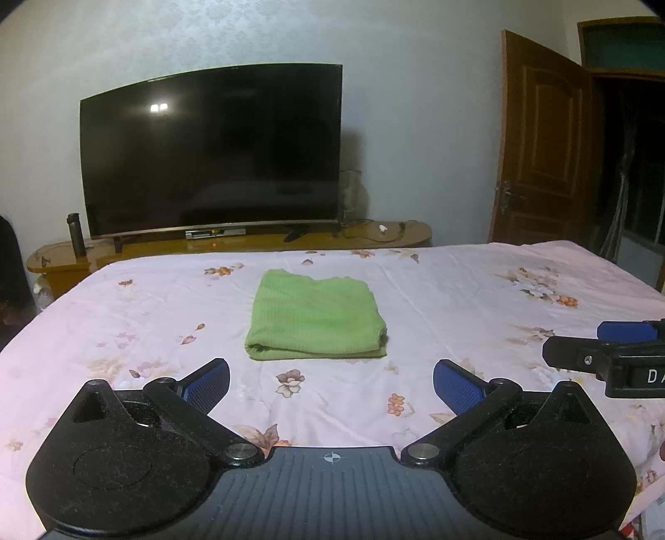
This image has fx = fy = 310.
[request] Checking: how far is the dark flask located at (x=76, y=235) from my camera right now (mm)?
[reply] 1013 mm
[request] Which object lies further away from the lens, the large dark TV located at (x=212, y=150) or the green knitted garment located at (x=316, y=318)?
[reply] the large dark TV
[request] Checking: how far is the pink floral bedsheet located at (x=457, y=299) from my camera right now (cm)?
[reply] 66.1 cm
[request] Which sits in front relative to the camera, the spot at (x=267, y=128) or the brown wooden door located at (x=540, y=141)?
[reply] the spot at (x=267, y=128)
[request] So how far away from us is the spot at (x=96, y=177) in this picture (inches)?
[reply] 40.5 in
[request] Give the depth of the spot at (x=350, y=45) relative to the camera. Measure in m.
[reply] 1.211 m
